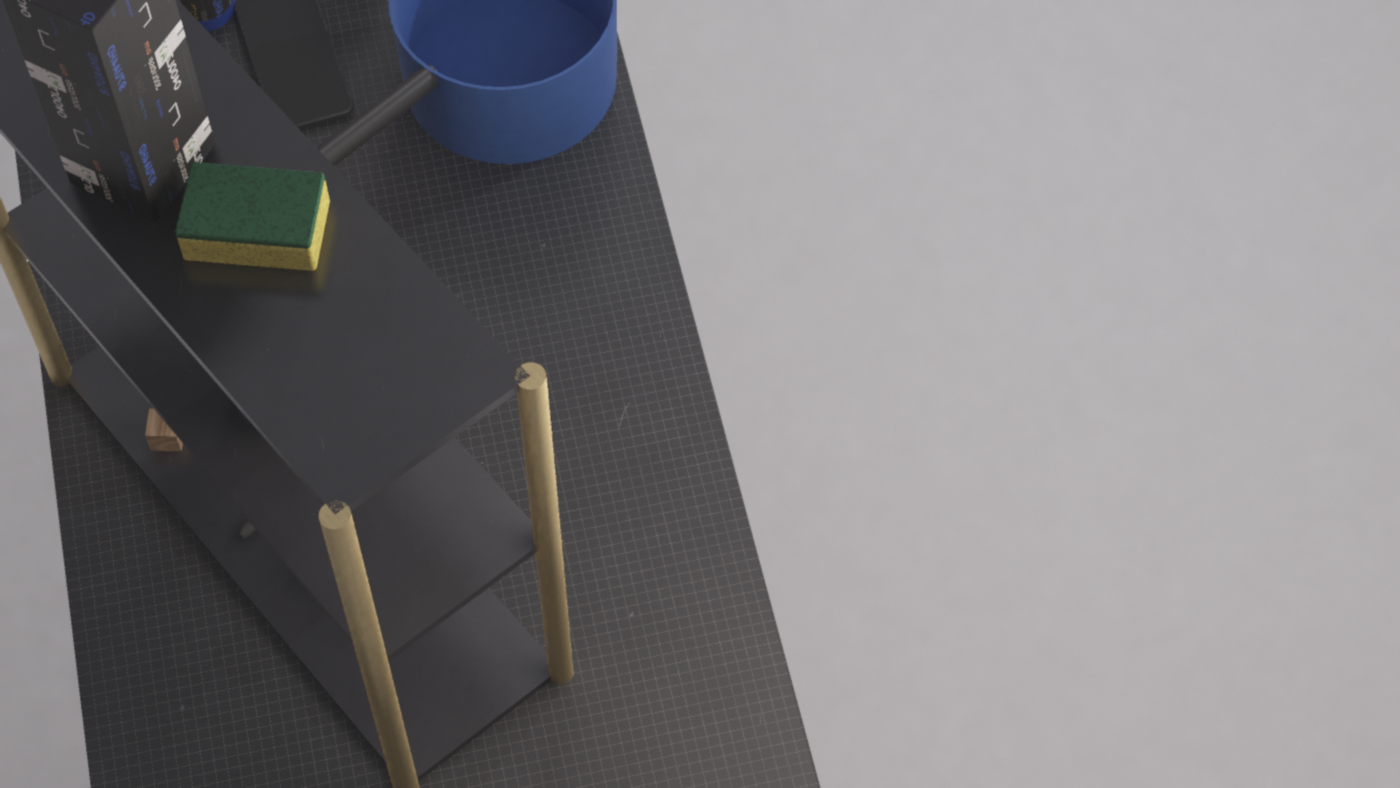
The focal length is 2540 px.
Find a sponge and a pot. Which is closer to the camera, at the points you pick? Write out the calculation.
Sponge: pixel (253, 216), depth ≈ 163.7 cm
Pot: pixel (496, 60), depth ≈ 232.6 cm
Comparison: 163.7 < 232.6
Closer: sponge
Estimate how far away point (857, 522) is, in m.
3.021
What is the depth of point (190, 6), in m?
2.314
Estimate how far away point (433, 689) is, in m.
2.014
